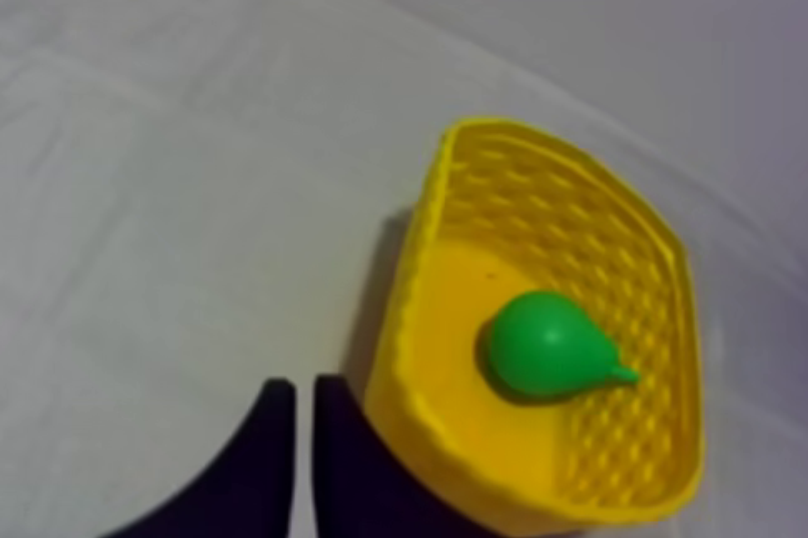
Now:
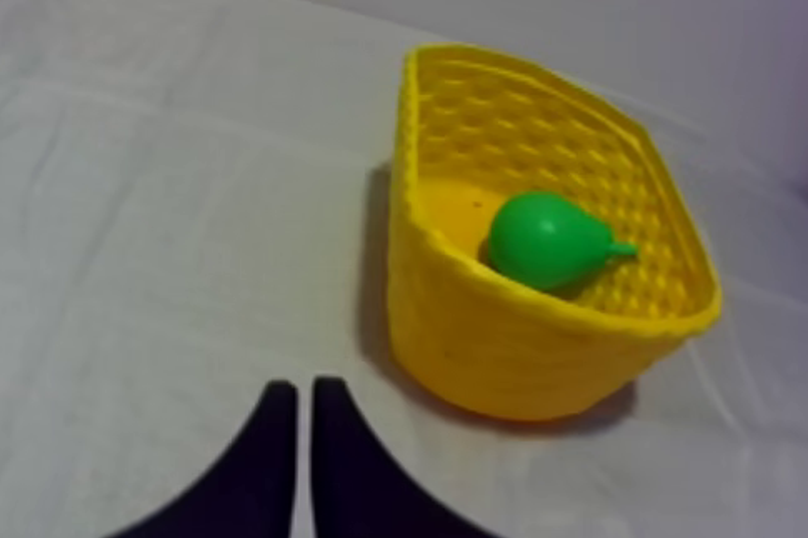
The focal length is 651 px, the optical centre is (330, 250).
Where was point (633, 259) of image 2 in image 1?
[632, 387]
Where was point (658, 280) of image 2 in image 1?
[649, 421]
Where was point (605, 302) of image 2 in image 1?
[591, 419]
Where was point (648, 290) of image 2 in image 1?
[636, 427]
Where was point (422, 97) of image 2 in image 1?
[455, 166]
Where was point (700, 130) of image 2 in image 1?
[746, 209]
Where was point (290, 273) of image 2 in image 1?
[273, 337]
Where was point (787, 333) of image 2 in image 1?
[770, 458]
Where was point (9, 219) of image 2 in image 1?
out of view
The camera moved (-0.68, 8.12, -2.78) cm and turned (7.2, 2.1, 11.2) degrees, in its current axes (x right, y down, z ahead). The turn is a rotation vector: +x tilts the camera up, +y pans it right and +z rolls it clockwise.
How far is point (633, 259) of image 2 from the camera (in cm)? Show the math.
Same point in image 1: (632, 387)
Lens distortion: too large to triangulate
Estimated depth ≈ 36.6 cm
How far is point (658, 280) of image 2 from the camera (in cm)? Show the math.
Same point in image 1: (649, 421)
Lens distortion: too large to triangulate
Estimated depth ≈ 34.1 cm
